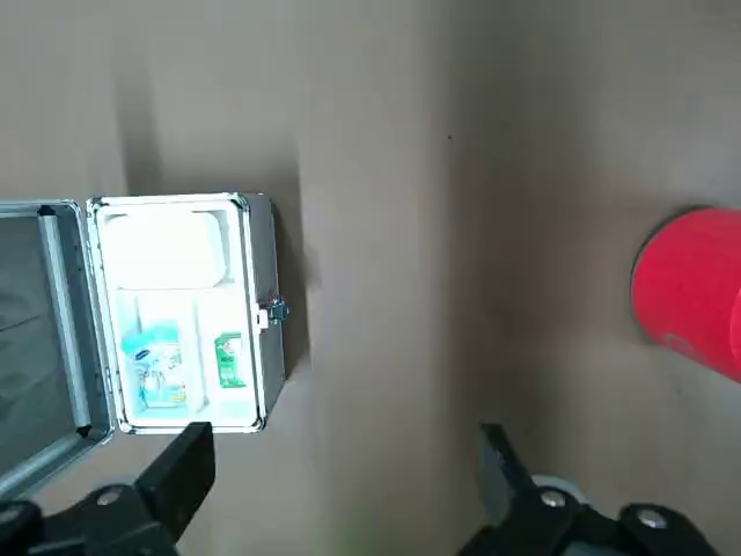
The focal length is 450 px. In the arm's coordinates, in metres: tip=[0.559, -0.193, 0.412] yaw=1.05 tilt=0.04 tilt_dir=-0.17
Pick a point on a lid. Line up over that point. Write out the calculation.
Lid: at (54, 416)
Where the gripper would land: (366, 269)
Offset right in the picture: about -0.307 m
Offset up in the picture: about -0.123 m
Picture right, in the arm's axes = (cos(yaw), sin(yaw)) = (cos(1.05), sin(1.05)) = (0.498, 0.867)
Picture up, in the arm's axes = (-sin(yaw), cos(yaw)) = (-0.867, 0.498)
Move = offset right * picture right + offset up * picture up = -0.307 * (0.498, 0.867) + (-0.123) * (-0.867, 0.498) = (-0.046, -0.327) m
Target = tip + move = (0.559, -0.193) + (-0.046, -0.327) = (0.513, -0.520) m
Length of the move = sqrt((-0.046)^2 + (-0.327)^2) = 0.330 m
Lined up before moving (within 0.02 m)? 0.330 >= 0.02, so no
